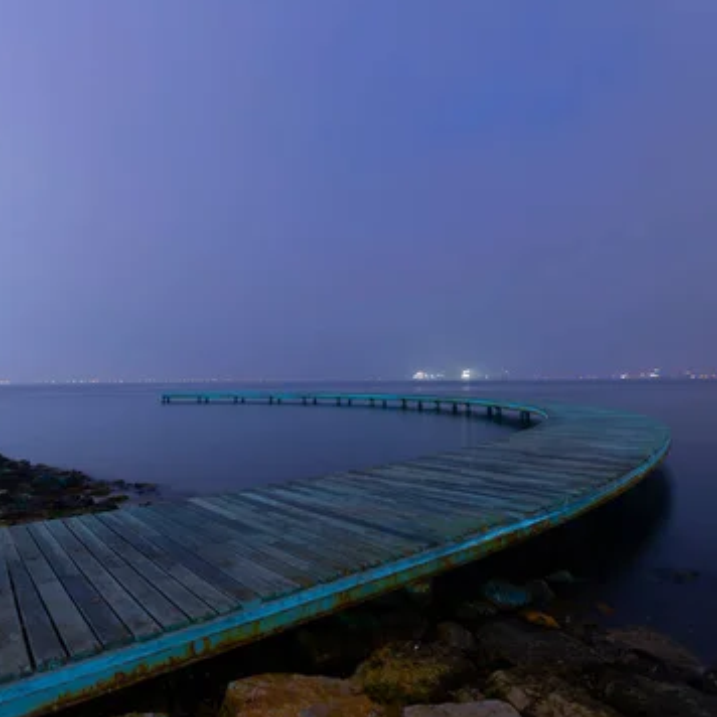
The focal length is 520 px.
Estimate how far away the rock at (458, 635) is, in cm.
484.0
